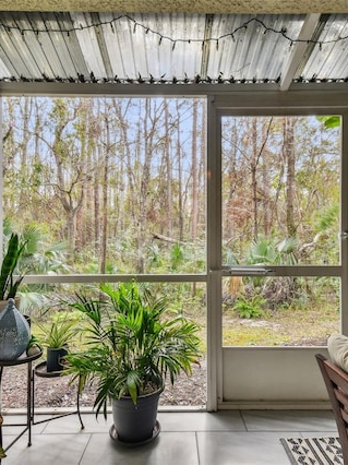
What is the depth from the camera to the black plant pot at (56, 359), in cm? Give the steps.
Edge pixels: (56, 347), (56, 371)
Real size parallel to the image plane: about 16.7 cm
Size in pixels = 371 - 347 = 24 px
Focal length: about 300 px
Distance = focal length * real size / size in pixels = 300 * 16.7 / 24 = 208.8 cm
